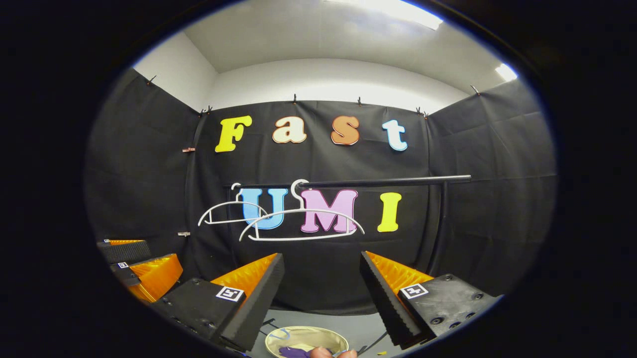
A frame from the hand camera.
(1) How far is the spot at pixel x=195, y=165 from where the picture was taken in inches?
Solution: That's 35 in.
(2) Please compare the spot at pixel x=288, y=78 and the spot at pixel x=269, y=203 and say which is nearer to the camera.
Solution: It looks like the spot at pixel x=269, y=203 is nearer.
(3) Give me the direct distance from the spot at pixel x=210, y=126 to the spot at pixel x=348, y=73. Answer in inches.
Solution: About 63 in, straight-line.
